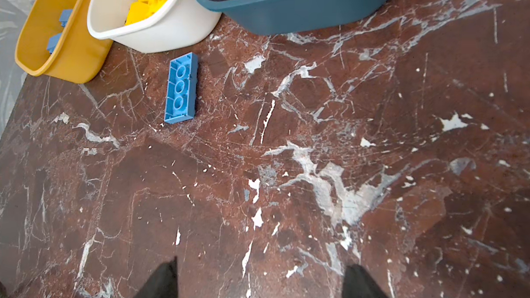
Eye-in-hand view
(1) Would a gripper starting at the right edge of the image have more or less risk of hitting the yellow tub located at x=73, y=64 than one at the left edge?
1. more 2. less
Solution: 2. less
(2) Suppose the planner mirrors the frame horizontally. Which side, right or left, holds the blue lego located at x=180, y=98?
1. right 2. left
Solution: 1. right
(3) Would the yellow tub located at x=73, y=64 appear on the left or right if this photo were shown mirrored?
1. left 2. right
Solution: 2. right
